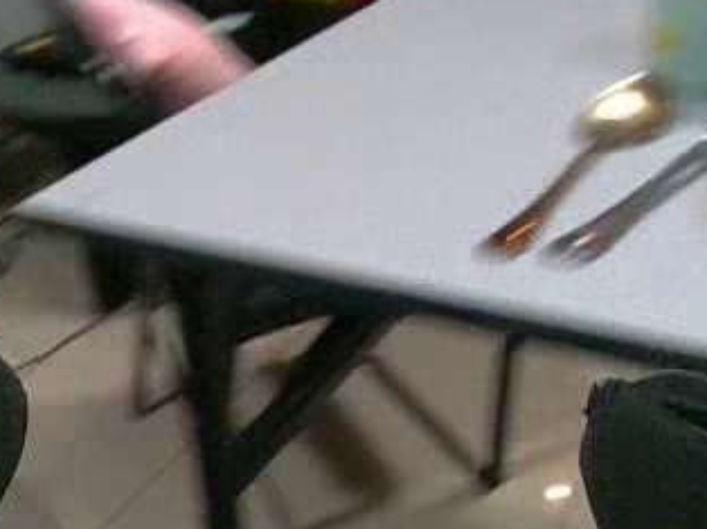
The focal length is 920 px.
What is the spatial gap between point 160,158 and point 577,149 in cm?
23.5

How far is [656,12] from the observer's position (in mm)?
539

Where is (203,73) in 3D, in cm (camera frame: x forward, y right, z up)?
(94.8, -15.5, 19.4)

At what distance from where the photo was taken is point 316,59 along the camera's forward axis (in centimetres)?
67.5

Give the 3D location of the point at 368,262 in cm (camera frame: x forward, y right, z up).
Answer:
(41.9, 0.5, 0.0)

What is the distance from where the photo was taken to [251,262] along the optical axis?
17.45 inches

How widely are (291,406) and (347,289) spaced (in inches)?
10.52

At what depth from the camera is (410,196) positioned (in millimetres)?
470

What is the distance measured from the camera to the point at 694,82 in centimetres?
52.6

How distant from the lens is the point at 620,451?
0.316 feet

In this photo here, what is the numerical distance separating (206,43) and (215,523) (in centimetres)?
51.7

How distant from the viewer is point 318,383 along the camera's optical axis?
2.144 ft

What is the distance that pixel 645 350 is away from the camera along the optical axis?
0.356 meters

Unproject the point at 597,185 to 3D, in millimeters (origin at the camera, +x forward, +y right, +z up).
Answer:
(457, 113, 36)

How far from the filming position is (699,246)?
0.402m
